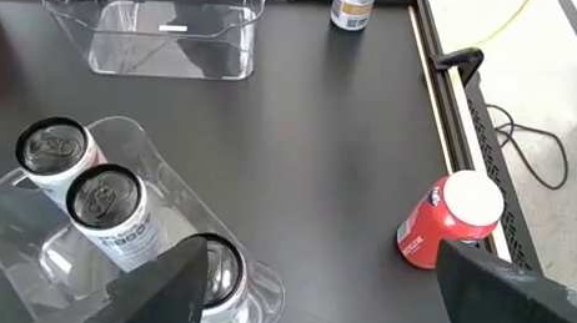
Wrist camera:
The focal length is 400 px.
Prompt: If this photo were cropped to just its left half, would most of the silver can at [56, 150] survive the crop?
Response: Yes

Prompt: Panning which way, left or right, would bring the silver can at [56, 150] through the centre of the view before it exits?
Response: Left

